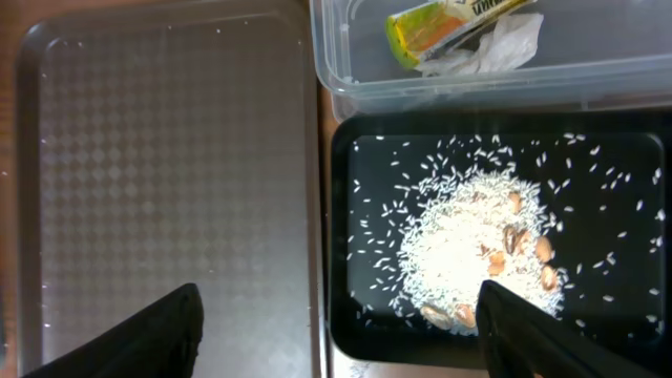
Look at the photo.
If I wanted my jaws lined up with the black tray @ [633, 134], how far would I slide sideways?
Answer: Estimate: 23.6 centimetres to the right.
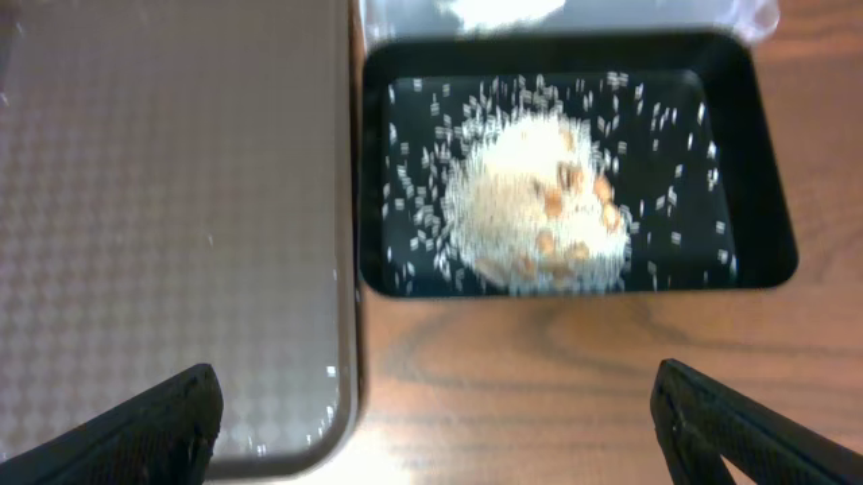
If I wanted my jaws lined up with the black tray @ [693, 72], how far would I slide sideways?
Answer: Estimate: 20.3 centimetres to the right.
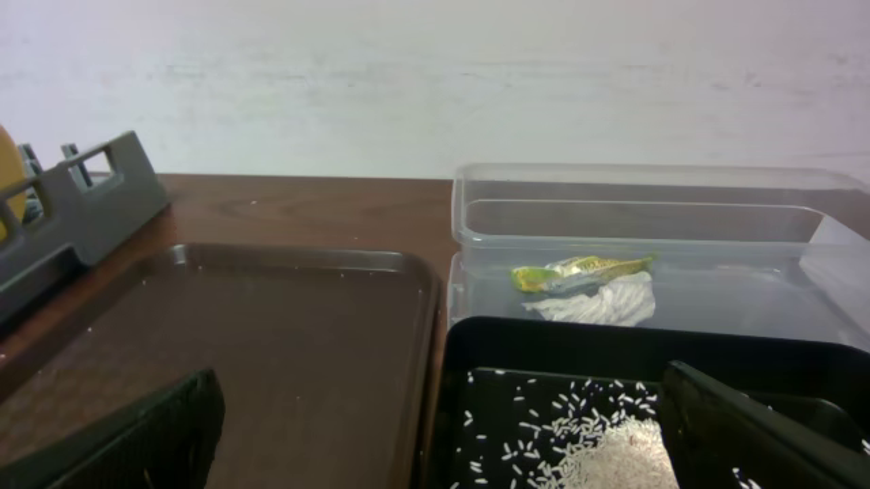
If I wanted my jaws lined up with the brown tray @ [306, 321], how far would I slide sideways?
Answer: Estimate: 10.5 centimetres to the left.
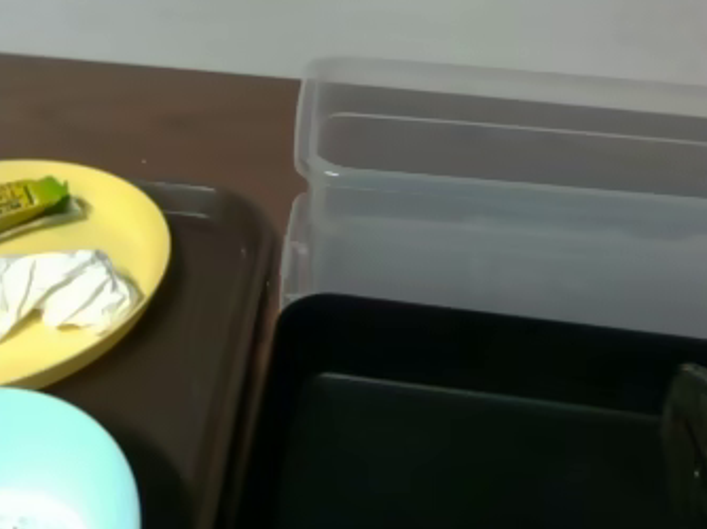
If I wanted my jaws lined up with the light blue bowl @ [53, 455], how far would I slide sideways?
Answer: Estimate: 8.8 centimetres to the left.
